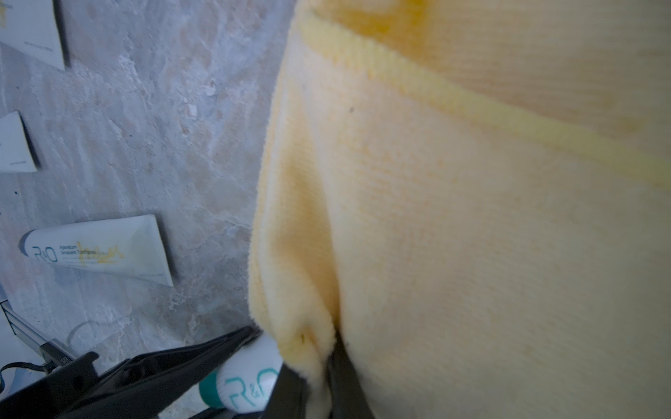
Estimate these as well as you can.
camera range to the spot at (x=482, y=95) (centimetres): 6.4
foreground pick, the spot at (x=217, y=78) vs the spot at (x=91, y=256): spot at (x=217, y=78)
the spot at (x=255, y=74)/the spot at (x=99, y=92) closer to camera: spot at (x=255, y=74)
the spot at (x=71, y=322)/the spot at (x=115, y=83) farther from lens: spot at (x=71, y=322)
